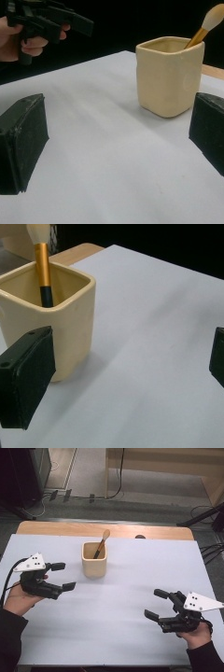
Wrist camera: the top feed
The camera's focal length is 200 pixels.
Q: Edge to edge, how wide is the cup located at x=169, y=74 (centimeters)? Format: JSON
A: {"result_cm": 10.1}
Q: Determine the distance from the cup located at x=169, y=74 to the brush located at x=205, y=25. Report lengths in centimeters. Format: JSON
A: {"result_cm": 9.1}
